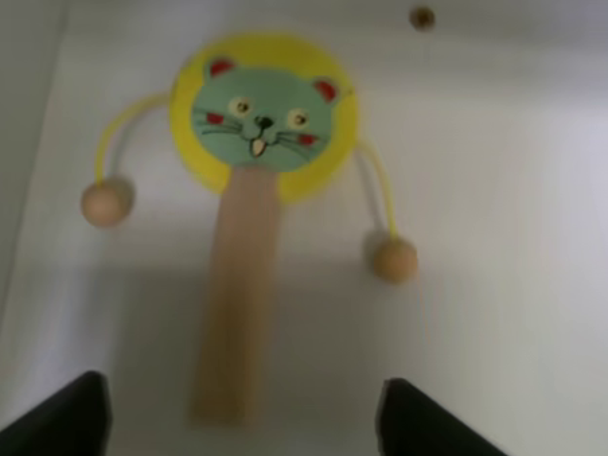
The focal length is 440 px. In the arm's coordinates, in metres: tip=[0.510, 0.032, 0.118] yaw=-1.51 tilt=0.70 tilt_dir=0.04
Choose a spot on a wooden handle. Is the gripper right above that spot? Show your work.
Wooden handle: at (234, 310)
Going straight down, the gripper lands at: (243, 377)
Gap right in the image ≈ -0.002 m
Gap up in the image ≈ 0.017 m
Image right, in the arm's axes = (cos(yaw), sin(yaw)) = (cos(-1.51), sin(-1.51)) = (0.061, -0.998)
Image up, in the arm's axes = (-sin(yaw), cos(yaw)) = (0.998, 0.061)
Move = gap right × image right + gap up × image up = -0.002 × (0.061, -0.998) + 0.017 × (0.998, 0.061) = (0.017, 0.003) m
Target = tip + move = (0.510, 0.032) + (0.017, 0.003) = (0.527, 0.035) m
Distance to move = √(0.017² + 0.003²) = 0.017 m
Lined up (within 0.02 m)? 0.017 < 0.02, so yes
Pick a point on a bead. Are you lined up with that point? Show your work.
Bead: at (106, 203)
Going straight down, the gripper lands at: (243, 377)
Gap right in the image ≈ -0.036 m
Gap up in the image ≈ 0.043 m
Image right, in the arm's axes = (cos(yaw), sin(yaw)) = (cos(-1.51), sin(-1.51)) = (0.061, -0.998)
Image up, in the arm's axes = (-sin(yaw), cos(yaw)) = (0.998, 0.061)
Move = gap right × image right + gap up × image up = -0.036 × (0.061, -0.998) + 0.043 × (0.998, 0.061) = (0.041, 0.039) m
Target = tip + move = (0.510, 0.032) + (0.041, 0.039) = (0.551, 0.071) m
Distance to move = √(0.041² + 0.039²) = 0.057 m
Lined up (within 0.02 m)? 0.057 ≥ 0.02, so no
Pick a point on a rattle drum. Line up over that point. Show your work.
Rattle drum: at (252, 175)
Going straight down, the gripper lands at: (243, 377)
Gap right in the image ≈ 0.001 m
Gap up in the image ≈ 0.053 m
Image right, in the arm's axes = (cos(yaw), sin(yaw)) = (cos(-1.51), sin(-1.51)) = (0.061, -0.998)
Image up, in the arm's axes = (-sin(yaw), cos(yaw)) = (0.998, 0.061)
Move = gap right × image right + gap up × image up = 0.001 × (0.061, -0.998) + 0.053 × (0.998, 0.061) = (0.053, 0.002) m
Target = tip + move = (0.510, 0.032) + (0.053, 0.002) = (0.563, 0.034) m
Distance to move = √(0.053² + 0.002²) = 0.053 m
Lined up to begin with (within 0.02 m)? 0.053 ≥ 0.02, so no
